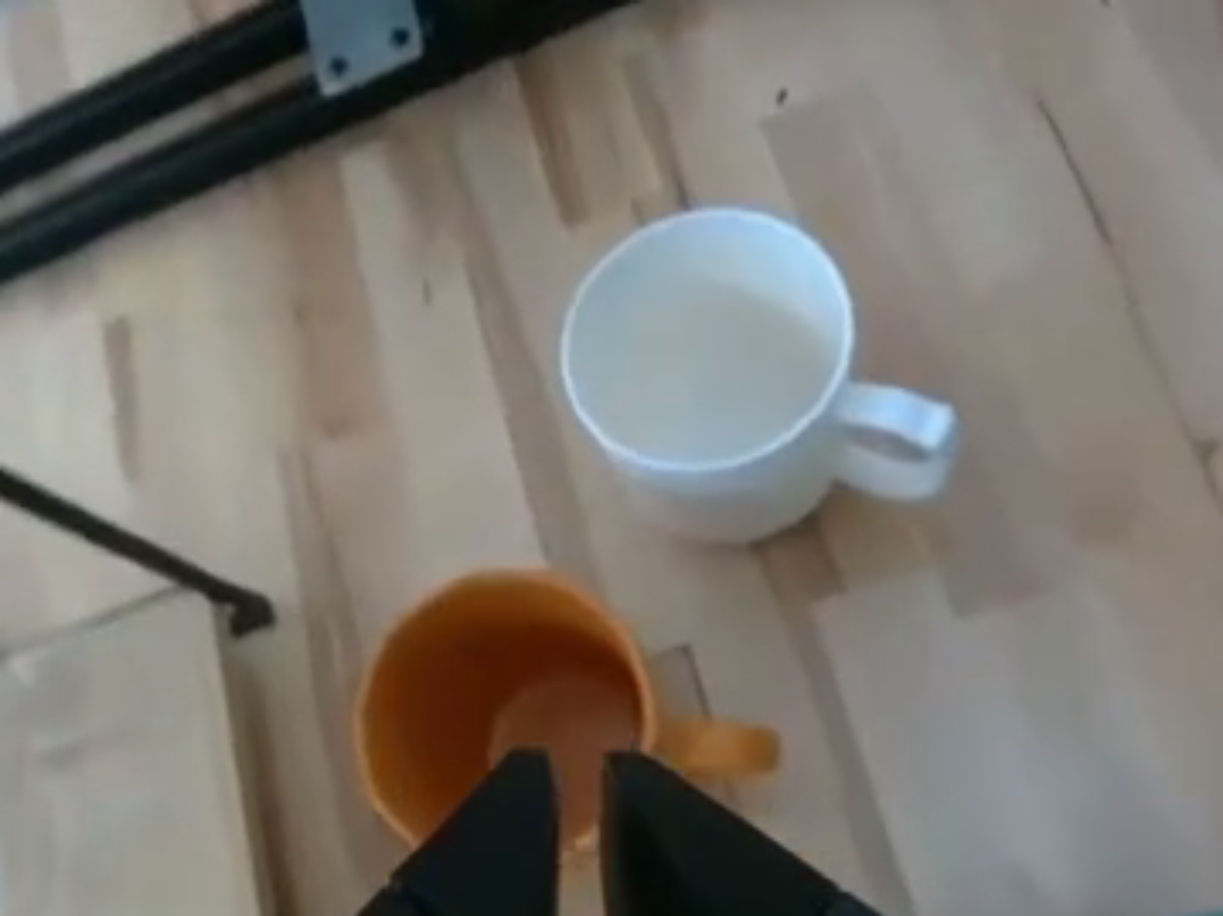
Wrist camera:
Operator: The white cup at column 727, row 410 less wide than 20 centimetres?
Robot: yes
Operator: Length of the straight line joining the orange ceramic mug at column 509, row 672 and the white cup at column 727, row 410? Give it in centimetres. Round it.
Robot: 11
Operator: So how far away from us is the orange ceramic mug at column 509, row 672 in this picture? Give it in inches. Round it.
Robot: 15
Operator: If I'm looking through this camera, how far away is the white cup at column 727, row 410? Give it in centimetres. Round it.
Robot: 33
